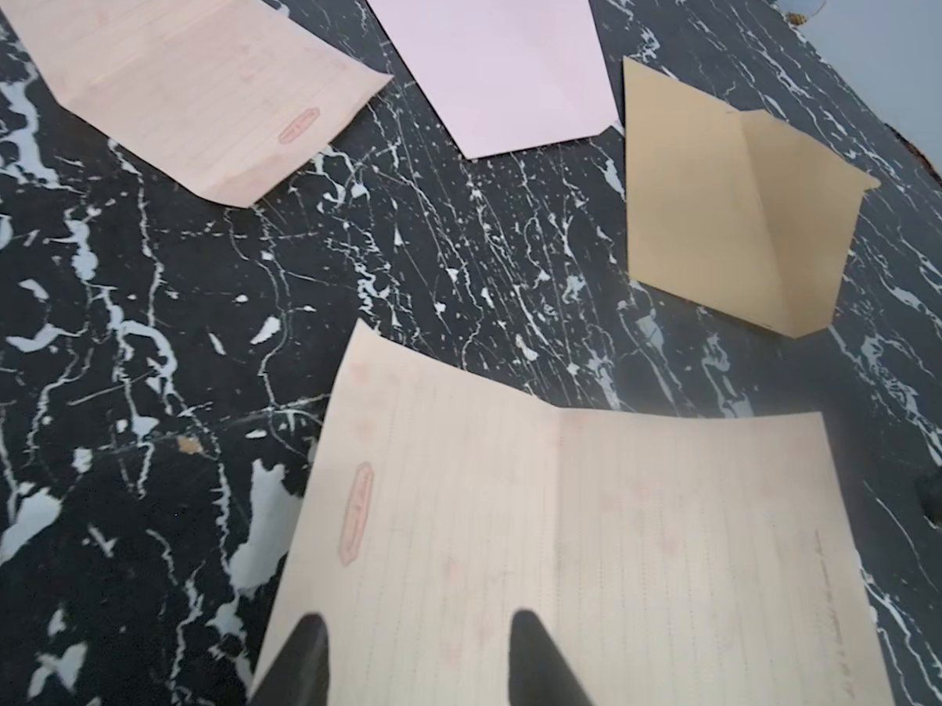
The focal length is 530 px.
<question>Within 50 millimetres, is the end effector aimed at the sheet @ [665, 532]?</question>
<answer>No.</answer>
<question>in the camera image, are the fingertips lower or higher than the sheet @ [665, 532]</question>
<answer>Lower.</answer>
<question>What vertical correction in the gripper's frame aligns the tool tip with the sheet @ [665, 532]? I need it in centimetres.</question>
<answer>Down: 6.8 centimetres.</answer>
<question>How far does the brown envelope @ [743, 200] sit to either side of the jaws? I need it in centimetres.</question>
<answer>Right: 22.6 centimetres.</answer>
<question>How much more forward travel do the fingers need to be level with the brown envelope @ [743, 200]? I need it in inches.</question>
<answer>12.2 inches.</answer>
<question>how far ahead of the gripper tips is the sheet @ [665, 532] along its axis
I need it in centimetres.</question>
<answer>9.1 centimetres.</answer>
